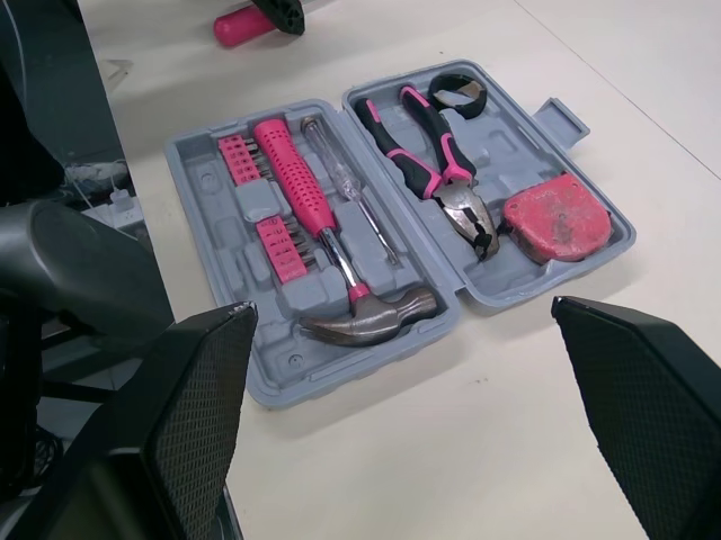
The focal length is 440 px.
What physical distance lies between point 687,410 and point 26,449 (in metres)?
0.358

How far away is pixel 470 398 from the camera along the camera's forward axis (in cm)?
23.3

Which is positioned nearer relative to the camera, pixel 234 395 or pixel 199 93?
pixel 234 395

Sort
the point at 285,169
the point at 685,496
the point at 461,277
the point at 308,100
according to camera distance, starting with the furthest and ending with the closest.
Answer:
the point at 308,100 → the point at 285,169 → the point at 461,277 → the point at 685,496

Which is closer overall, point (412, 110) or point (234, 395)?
point (234, 395)

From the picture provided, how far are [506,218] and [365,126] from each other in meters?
0.123

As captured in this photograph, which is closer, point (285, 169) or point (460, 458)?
point (460, 458)

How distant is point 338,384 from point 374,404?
0.074ft

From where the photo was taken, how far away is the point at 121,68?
366mm

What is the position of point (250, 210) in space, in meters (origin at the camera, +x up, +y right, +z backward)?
(0.037, -0.067, -0.269)

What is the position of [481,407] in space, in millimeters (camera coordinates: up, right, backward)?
(-72, 64, -231)

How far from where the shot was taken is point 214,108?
0.343 meters

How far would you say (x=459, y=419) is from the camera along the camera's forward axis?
227 mm

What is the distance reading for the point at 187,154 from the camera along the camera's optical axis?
30.1 cm

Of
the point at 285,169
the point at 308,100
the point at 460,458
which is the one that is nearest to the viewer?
the point at 460,458

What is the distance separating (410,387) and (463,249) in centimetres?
8.9

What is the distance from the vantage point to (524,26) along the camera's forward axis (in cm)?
44.2

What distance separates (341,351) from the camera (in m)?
0.233

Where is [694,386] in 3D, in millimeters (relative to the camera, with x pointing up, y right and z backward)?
(-16, 46, -60)

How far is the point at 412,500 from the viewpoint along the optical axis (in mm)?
206

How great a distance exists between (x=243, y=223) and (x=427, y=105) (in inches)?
6.37

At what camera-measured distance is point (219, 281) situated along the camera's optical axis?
244 millimetres
